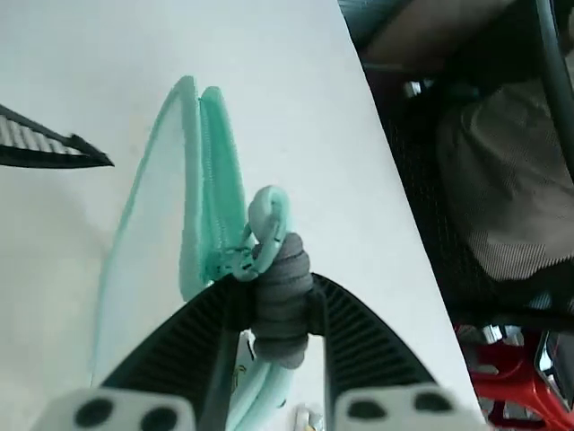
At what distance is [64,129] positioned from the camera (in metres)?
0.331

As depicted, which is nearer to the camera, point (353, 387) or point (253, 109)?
point (353, 387)

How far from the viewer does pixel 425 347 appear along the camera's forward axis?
0.524 meters

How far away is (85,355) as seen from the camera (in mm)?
308

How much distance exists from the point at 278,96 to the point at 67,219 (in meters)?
0.268

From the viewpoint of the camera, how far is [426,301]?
0.547 metres

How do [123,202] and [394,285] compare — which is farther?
[394,285]

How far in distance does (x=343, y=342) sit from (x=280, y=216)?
0.140 ft

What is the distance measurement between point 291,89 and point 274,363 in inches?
16.42

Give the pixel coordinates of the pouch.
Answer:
(183, 206)

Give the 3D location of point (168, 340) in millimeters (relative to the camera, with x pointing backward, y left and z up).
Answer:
(-97, 31, -30)

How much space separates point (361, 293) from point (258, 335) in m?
0.377

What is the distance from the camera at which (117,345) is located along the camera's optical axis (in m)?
0.318

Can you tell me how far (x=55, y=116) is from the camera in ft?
1.080

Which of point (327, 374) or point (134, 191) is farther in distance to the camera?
point (134, 191)

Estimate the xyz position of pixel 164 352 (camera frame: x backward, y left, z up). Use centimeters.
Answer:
(-9.3, 3.0, -3.1)

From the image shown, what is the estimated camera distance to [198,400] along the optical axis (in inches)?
3.21

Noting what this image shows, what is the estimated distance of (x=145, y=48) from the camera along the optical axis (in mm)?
391
